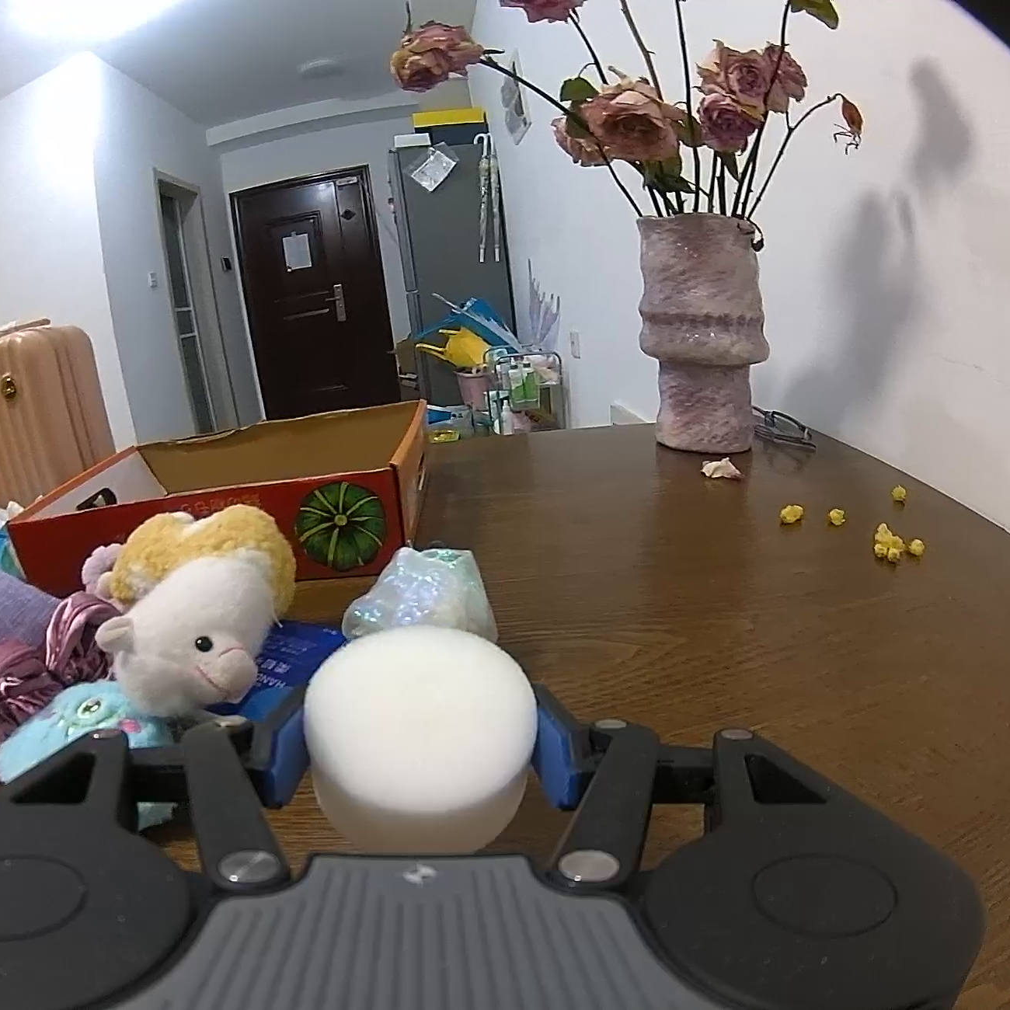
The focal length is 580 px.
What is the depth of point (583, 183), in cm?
130.4
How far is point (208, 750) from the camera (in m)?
0.085
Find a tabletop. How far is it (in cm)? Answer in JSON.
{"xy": [769, 637], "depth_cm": 25.4}
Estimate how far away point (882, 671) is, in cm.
20.9
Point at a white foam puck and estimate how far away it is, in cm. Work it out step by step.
Pixel: (418, 737)
Opposite edges: (305, 739), (536, 739)
Size in the image = 536 − 305 = 231 px
Real size ≈ 4.8 cm
Depth = focal length × real size ÷ size in the image = 580 × 4.8 ÷ 231 = 12.1 cm
